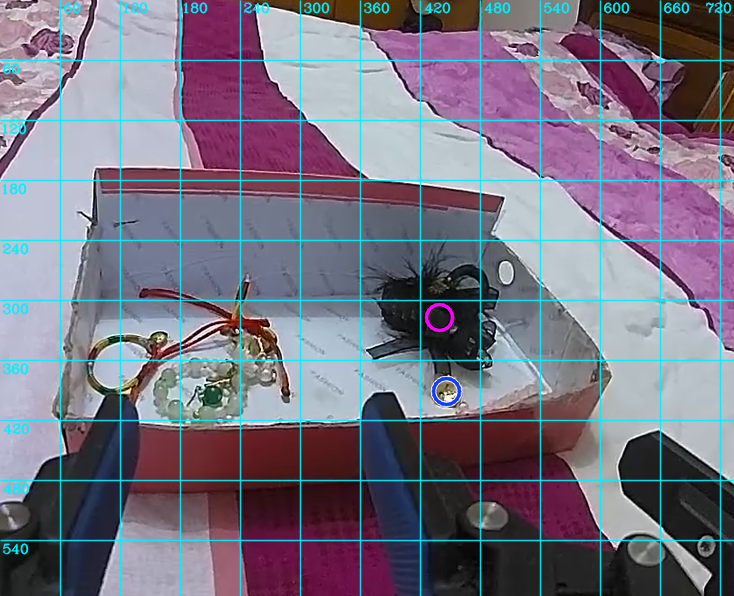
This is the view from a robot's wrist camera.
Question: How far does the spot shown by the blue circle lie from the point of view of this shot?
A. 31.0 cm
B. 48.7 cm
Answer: A. 31.0 cm

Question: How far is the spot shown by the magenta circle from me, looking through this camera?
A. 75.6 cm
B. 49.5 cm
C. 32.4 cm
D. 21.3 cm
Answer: C. 32.4 cm

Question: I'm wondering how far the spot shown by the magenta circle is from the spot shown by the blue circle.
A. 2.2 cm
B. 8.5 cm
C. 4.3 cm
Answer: C. 4.3 cm

